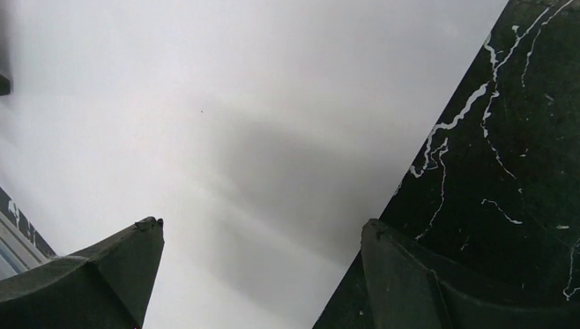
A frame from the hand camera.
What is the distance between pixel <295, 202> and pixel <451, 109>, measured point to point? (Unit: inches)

2.9

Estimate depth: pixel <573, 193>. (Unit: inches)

4.4

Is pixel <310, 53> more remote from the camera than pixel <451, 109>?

yes

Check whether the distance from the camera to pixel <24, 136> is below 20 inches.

yes

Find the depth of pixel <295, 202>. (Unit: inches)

6.7

